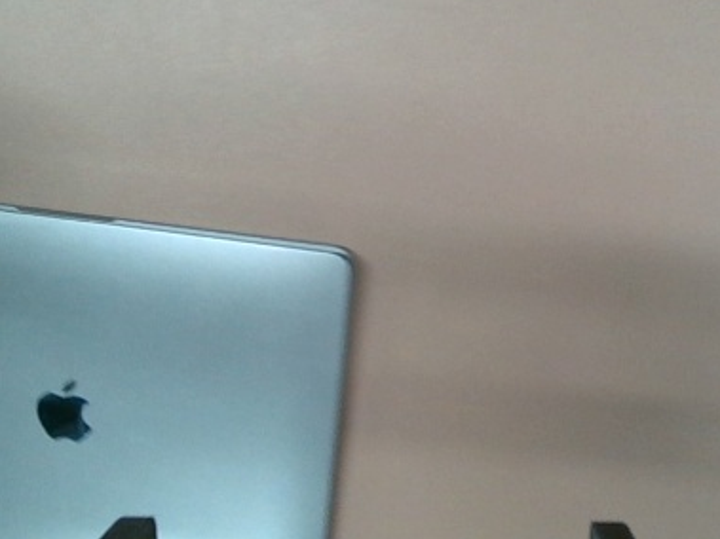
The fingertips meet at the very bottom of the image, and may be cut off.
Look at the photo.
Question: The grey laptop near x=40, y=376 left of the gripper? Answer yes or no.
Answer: Yes

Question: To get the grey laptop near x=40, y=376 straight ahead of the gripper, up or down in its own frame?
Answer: Move down.

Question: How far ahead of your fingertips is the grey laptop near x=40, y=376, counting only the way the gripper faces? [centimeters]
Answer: Something like 23.9 centimeters.

